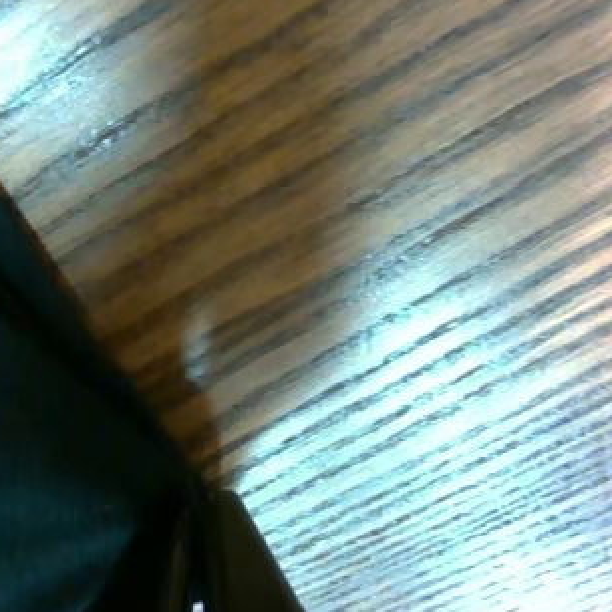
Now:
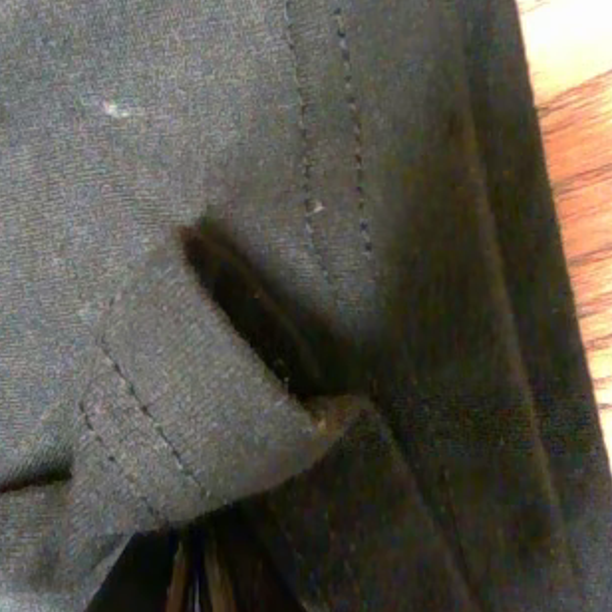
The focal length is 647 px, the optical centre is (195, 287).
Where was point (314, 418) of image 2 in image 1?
out of view
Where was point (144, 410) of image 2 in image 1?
out of view
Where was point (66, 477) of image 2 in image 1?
out of view
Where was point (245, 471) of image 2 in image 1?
out of view
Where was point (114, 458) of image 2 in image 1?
out of view
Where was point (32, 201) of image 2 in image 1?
out of view
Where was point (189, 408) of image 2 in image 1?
out of view
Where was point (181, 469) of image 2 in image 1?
out of view
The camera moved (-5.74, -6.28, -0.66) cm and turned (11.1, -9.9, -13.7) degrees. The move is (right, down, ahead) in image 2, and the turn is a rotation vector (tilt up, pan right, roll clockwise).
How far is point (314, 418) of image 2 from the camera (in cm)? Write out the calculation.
Same point in image 1: out of view, so can't triangulate
Depth ≈ 8.1 cm
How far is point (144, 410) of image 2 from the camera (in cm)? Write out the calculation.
Same point in image 1: out of view, so can't triangulate
Depth ≈ 8.5 cm
